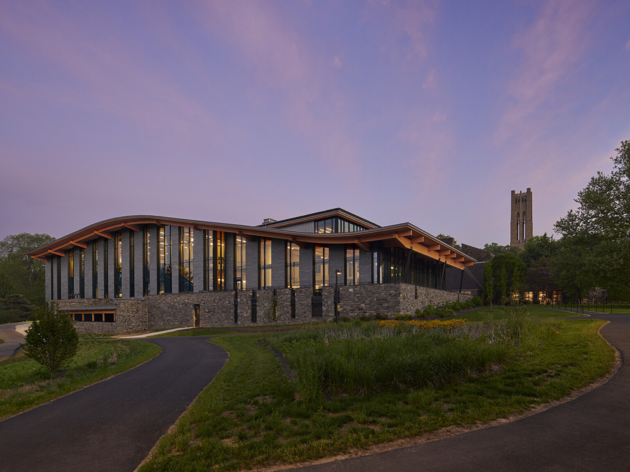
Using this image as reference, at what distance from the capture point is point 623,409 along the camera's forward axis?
634 centimetres

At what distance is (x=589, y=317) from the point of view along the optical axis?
25531mm

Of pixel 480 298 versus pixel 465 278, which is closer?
pixel 480 298

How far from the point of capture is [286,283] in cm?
3659

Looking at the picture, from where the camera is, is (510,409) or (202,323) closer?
(510,409)

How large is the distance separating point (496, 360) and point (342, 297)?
879 inches

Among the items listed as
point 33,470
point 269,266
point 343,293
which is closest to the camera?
point 33,470

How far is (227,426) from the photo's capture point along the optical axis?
6469 millimetres

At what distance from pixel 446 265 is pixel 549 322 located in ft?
110

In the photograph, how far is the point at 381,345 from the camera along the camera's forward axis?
33.5 feet

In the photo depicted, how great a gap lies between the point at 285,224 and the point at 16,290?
71.9 metres

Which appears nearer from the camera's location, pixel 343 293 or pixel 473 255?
pixel 343 293

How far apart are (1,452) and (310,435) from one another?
5.32 metres

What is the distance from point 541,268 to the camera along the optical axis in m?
59.3

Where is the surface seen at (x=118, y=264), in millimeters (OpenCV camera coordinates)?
(-26968, 3853, 47406)

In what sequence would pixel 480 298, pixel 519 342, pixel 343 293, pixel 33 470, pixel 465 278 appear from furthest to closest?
pixel 465 278
pixel 480 298
pixel 343 293
pixel 519 342
pixel 33 470

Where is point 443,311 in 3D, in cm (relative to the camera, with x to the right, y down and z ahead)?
(1159, 682, 3117)

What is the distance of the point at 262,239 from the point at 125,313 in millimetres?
18057

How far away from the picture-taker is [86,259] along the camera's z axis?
51.0 meters

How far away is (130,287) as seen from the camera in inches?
1797

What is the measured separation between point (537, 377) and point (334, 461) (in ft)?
20.4

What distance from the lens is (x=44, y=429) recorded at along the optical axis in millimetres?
6973

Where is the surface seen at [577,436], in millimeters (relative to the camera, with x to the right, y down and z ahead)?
(4051, 3095, 5340)
